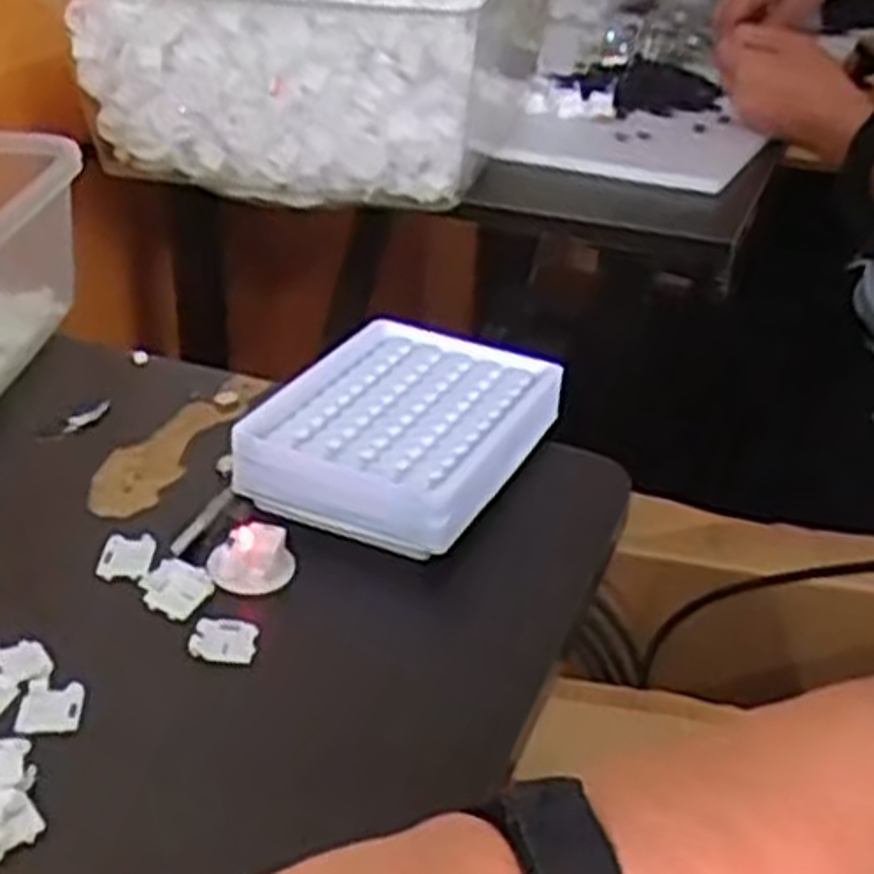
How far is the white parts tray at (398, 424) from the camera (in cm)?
52.0
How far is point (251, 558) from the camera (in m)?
0.44
